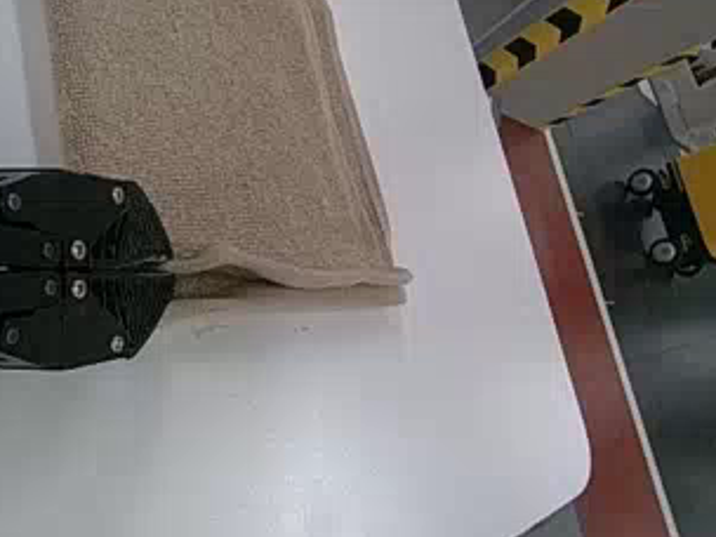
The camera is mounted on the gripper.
How far into the scene is the surface at column 670, row 17, counting from the camera, in m? 2.06 m.
depth from camera for the surface at column 637, row 201
Report lengths in m. 3.95 m.
What's the camera's distance to the surface at column 641, row 189, in m? 3.66 m.
For my depth test, please say which of the surface at column 495, row 43 and the surface at column 639, row 434 is the farther object. The surface at column 639, row 434.
The surface at column 693, row 140 is less than 10 m from camera, true? (yes/no) Yes.
The surface at column 618, row 316 — depth, in m? 2.91 m.
